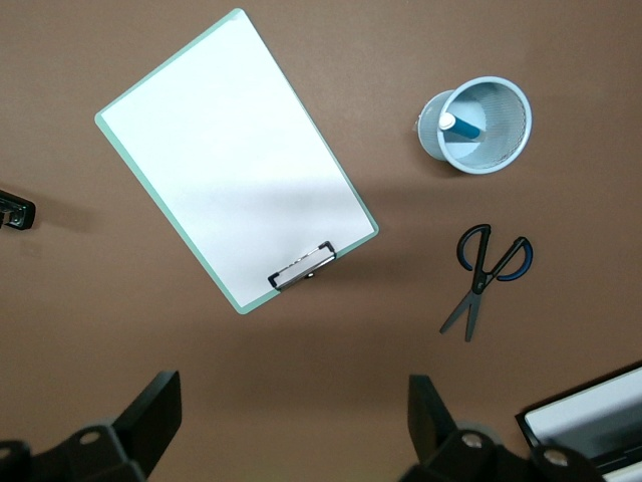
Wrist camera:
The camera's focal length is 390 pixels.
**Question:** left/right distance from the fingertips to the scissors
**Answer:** right by 223 mm

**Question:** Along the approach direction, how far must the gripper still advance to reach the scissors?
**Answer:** 339 mm

